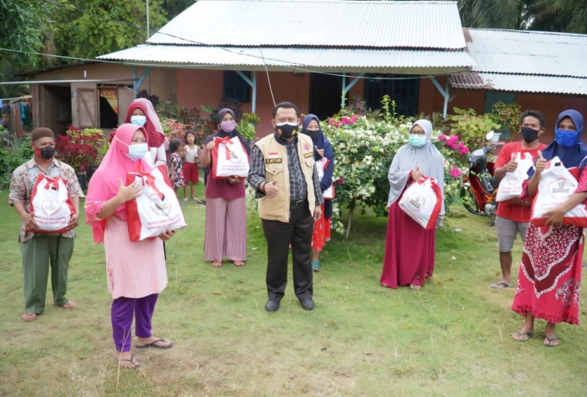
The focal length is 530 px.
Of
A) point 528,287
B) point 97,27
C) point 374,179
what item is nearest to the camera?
point 528,287

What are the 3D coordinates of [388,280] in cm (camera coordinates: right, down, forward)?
(103, 89, 569)

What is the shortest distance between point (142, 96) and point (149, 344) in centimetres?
1170

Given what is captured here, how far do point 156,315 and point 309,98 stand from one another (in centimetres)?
1164

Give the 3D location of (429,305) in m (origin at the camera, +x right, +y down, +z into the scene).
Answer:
(1.33, 1.05, 5.16)

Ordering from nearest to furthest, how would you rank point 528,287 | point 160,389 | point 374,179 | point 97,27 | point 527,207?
point 160,389
point 528,287
point 527,207
point 374,179
point 97,27

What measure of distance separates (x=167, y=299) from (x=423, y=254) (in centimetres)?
271

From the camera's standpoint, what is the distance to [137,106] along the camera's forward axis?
484 centimetres

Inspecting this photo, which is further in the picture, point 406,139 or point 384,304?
point 406,139

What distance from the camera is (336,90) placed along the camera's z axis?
17422 mm

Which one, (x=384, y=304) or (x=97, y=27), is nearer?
(x=384, y=304)

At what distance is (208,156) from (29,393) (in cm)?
320

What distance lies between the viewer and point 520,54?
52.1 feet

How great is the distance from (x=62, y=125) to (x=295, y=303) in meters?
15.9

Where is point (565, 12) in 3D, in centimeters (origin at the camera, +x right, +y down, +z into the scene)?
(1156, -790, 2234)

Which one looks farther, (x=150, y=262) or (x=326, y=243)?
(x=326, y=243)

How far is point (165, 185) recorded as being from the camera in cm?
369

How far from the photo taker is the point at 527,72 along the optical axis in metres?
14.5

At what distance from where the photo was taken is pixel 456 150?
7.21 m

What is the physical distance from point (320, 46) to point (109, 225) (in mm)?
11878

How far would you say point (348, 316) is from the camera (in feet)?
16.0

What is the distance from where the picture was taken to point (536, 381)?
12.3 feet

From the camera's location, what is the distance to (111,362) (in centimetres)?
388
